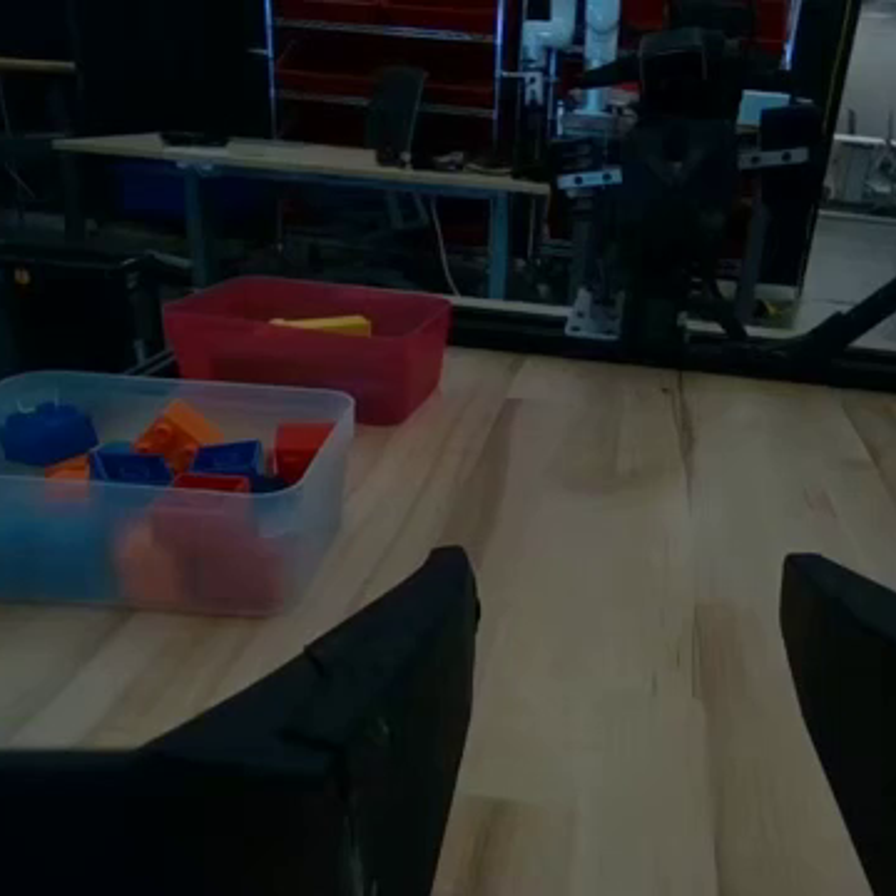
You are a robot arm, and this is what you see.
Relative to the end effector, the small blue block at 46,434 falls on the left.
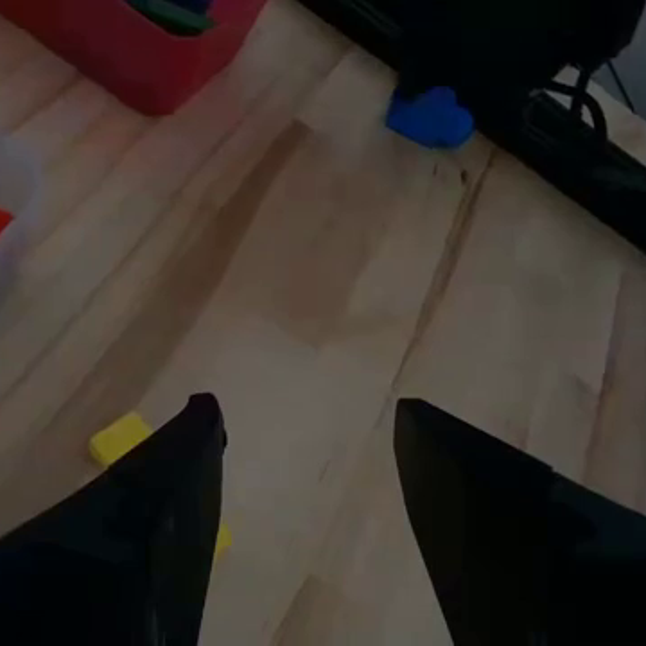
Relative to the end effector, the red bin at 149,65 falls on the left.
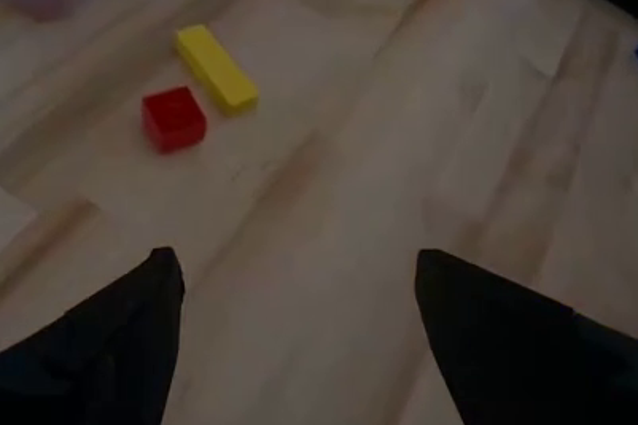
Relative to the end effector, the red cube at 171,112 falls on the left.
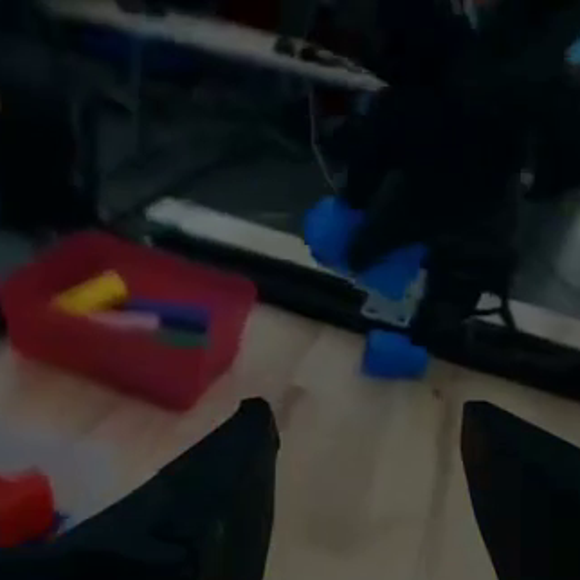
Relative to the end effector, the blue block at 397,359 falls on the right.
